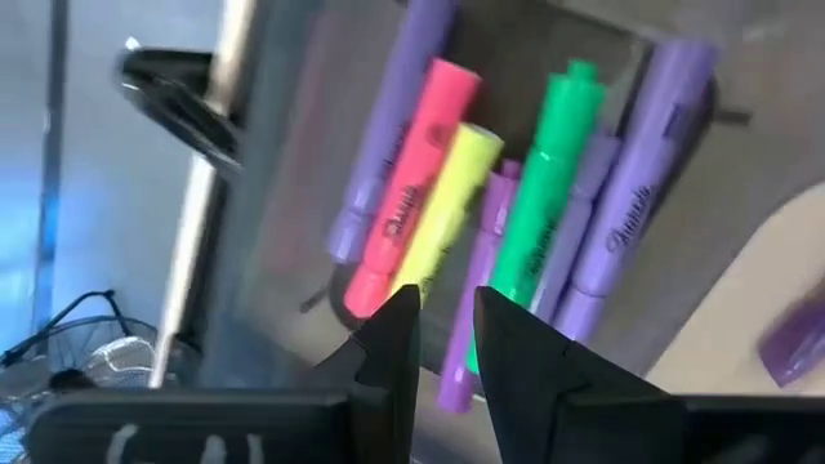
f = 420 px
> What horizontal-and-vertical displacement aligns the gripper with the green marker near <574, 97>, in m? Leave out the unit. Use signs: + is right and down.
(0.041, -0.052)
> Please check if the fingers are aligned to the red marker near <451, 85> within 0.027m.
No.
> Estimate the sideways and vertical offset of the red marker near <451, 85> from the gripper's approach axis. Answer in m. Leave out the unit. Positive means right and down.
(0.003, -0.055)
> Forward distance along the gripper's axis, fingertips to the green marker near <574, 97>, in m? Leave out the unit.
0.045
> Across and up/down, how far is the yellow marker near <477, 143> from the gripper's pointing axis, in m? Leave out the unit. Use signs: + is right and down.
(0.013, -0.035)
